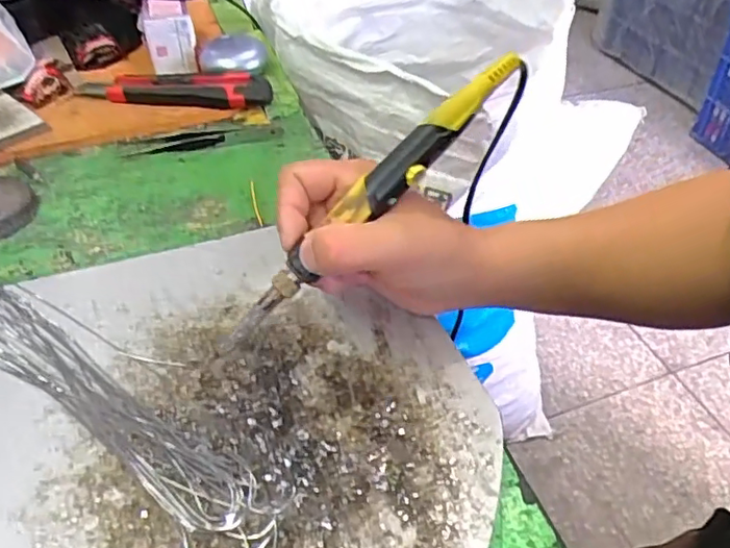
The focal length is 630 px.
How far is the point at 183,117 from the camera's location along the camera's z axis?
0.54 m

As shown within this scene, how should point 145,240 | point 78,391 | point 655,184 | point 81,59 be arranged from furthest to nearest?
point 655,184, point 81,59, point 145,240, point 78,391

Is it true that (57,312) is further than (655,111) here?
No

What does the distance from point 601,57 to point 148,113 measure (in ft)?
7.44

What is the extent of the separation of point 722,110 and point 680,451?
3.907ft

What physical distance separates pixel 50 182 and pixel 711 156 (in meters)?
1.85

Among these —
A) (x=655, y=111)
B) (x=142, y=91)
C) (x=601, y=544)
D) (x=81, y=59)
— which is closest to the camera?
(x=142, y=91)

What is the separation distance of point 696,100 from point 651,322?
6.590ft

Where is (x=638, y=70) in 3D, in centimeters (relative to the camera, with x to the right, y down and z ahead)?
(98.1, -73.0, 219.3)

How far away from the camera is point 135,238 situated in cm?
43.3

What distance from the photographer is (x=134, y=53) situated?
633mm

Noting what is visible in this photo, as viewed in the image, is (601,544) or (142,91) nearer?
(142,91)

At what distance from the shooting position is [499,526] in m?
0.28

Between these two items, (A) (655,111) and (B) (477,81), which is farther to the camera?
(A) (655,111)

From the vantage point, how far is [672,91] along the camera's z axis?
2129 mm

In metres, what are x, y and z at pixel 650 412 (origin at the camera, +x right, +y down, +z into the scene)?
(0.536, 0.259, 1.149)

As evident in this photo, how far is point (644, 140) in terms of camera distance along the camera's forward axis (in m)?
1.87

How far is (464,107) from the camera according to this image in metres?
0.29

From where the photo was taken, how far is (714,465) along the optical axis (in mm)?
1075

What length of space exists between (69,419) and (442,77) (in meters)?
0.70

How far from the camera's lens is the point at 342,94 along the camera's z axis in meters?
0.57

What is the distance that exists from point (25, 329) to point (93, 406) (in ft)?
0.24

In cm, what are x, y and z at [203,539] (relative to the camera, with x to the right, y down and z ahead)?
(-6.7, 11.0, 26.5)
